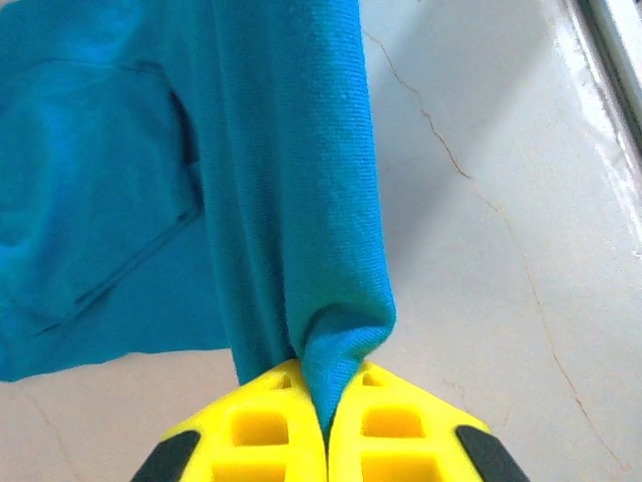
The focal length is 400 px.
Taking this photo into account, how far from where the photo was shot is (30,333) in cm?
27.0

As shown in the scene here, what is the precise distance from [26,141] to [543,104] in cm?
29.9

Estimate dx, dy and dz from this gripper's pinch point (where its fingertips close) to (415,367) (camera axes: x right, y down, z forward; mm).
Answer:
(49, 32, 116)

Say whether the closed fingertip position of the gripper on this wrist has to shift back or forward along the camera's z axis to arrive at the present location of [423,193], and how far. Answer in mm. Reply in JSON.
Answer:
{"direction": "forward", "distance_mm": 103}

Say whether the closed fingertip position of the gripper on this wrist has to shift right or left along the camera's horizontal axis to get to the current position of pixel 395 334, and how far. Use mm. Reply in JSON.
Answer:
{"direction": "right", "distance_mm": 38}

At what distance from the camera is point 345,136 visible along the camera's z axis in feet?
0.271

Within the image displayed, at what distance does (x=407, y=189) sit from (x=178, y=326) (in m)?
0.160

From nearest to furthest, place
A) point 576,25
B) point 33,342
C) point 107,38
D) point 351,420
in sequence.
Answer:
point 351,420 → point 576,25 → point 107,38 → point 33,342

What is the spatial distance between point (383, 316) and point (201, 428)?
4.3 cm

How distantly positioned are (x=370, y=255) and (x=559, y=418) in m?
0.172

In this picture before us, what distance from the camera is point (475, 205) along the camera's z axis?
0.623 feet

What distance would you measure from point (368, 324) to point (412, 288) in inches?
4.84

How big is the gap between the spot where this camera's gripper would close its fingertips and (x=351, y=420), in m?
0.027

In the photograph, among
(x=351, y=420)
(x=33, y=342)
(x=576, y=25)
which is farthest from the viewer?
(x=33, y=342)

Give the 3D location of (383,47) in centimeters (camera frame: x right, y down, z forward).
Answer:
(3.1, -9.5, 19.3)

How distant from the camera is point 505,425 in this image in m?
0.199

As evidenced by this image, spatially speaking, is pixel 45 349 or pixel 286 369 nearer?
pixel 286 369

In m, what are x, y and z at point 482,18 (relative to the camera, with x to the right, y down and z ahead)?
(0.073, -0.101, 0.179)

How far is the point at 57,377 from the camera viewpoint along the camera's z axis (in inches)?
11.70

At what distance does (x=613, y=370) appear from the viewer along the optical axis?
0.181m

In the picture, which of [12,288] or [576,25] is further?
[12,288]

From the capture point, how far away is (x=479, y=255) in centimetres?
19.2

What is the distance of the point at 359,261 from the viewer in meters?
0.084

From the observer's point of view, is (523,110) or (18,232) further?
(18,232)

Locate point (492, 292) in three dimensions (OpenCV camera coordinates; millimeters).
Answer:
(84, 26, 193)

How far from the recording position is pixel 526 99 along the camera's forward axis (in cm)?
17.7

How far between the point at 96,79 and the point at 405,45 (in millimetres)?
185
